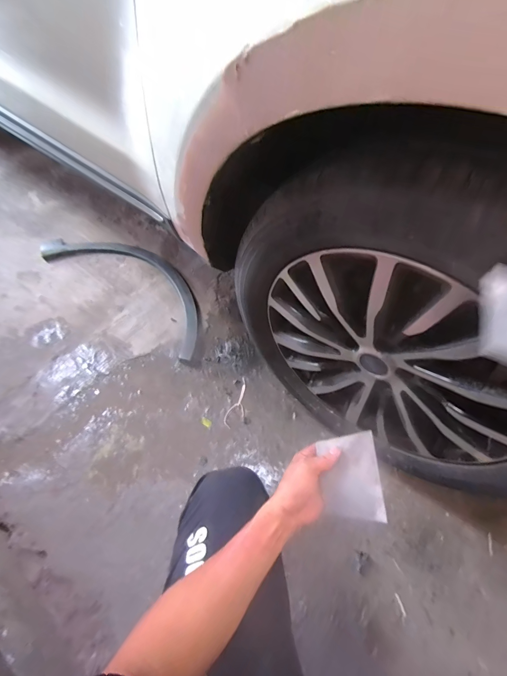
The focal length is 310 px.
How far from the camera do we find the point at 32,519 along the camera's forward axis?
0.746 m

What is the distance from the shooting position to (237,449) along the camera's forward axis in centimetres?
82.0

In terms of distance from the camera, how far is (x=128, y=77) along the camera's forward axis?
47.3cm

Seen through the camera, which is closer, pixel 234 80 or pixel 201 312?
pixel 234 80

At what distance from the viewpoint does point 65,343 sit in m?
1.002

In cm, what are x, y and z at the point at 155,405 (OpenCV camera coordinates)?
(-27.8, 19.1, 88.7)

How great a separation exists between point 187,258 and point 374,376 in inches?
33.50

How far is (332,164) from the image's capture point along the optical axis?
400 millimetres

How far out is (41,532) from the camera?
72.7 centimetres

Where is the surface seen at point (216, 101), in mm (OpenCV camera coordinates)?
(-44, -275, 367)

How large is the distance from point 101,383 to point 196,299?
0.409 meters

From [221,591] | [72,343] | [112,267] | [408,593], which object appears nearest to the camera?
[221,591]

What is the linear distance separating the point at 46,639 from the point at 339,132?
1.376 m

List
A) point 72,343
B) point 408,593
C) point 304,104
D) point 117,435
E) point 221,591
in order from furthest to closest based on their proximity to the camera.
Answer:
point 72,343 → point 117,435 → point 408,593 → point 221,591 → point 304,104

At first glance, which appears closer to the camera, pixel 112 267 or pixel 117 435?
pixel 117 435

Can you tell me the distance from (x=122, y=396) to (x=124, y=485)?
0.244m

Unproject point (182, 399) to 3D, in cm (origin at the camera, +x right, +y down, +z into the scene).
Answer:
(-20.5, 17.6, 89.8)

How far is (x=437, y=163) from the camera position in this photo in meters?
0.332

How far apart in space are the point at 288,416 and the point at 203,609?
0.536 metres

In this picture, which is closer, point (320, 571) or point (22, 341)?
point (320, 571)

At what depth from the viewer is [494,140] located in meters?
0.293

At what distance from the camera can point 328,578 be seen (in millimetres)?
677

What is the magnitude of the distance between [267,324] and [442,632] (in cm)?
71.7
